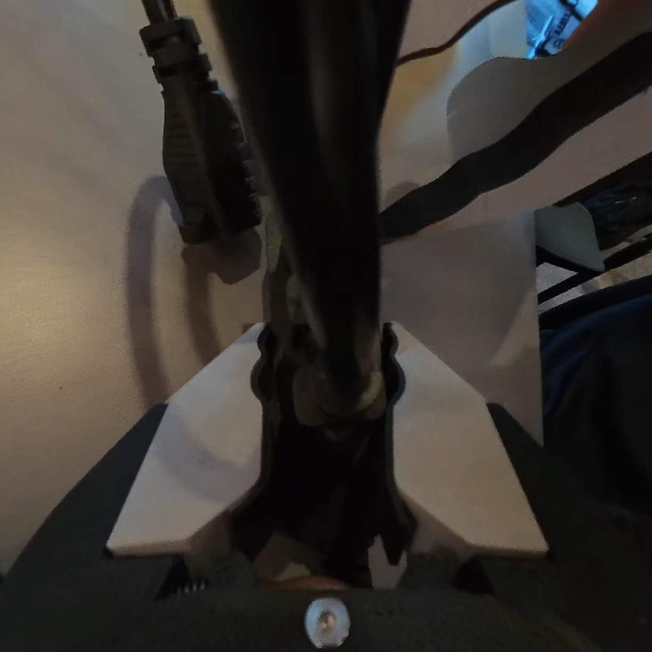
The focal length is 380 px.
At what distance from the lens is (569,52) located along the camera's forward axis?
0.12m

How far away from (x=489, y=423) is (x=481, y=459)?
1.2cm

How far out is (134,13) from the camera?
0.614 ft

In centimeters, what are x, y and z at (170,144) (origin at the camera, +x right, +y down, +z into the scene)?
(-5.2, -6.0, 13.4)

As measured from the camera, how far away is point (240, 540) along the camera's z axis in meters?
0.07

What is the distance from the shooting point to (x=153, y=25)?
11.8 cm

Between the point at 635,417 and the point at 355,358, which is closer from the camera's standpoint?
the point at 355,358

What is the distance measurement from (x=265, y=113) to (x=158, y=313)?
0.11m

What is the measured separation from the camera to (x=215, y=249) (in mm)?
161

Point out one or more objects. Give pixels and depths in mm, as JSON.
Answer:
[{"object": "long black power strip", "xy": [310, 152], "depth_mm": 50}, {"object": "pale tabletop", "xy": [3, 200], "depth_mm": 132}]

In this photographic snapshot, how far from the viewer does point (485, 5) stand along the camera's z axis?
0.08m

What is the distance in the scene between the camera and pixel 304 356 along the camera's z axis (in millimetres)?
99

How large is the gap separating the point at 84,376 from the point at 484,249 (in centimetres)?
23.2

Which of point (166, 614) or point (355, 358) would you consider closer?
point (166, 614)

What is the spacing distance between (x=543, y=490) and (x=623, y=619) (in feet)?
0.07

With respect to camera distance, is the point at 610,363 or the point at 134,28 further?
the point at 610,363

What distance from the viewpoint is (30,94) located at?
15.0cm

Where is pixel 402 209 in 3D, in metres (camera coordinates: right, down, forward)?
(0.025, -0.037, 0.129)
